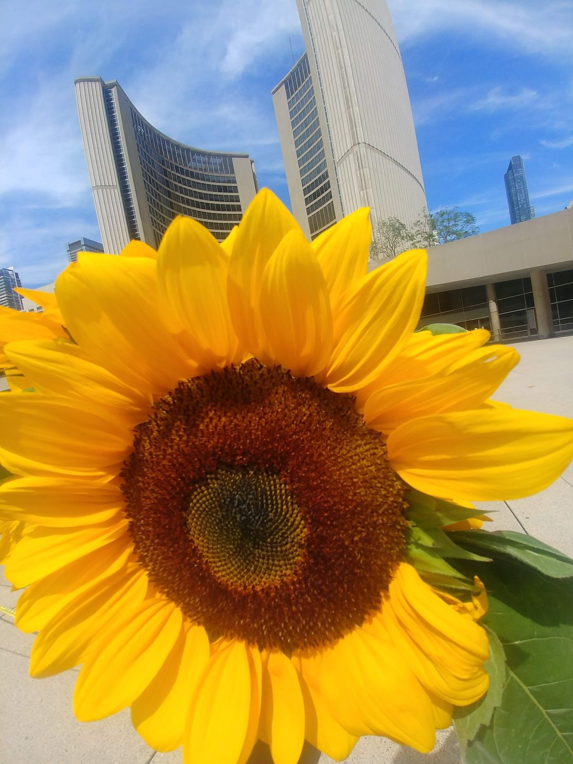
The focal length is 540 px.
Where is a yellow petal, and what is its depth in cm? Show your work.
Location: (254, 263)
Endpoints: (241, 343), (267, 189)
Apparent span = sqrt((267 - 241)**2 + (343 - 189)**2) = 156 px
True span ~ 4.6 cm
Distance from the camera = focal length * true span / apparent span = 540 * 4.6 / 156 = 15.9 cm
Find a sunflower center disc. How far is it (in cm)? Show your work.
Location: (263, 506)
Endpoints: (163, 399), (366, 617)
Apparent span = sqrt((366 - 163)**2 + (617 - 399)**2) = 298 px
True span ~ 10.0 cm
Distance from the camera = focal length * true span / apparent span = 540 * 10.0 / 298 = 18.1 cm
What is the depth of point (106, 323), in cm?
16.6
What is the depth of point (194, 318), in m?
0.167
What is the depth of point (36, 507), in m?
0.186
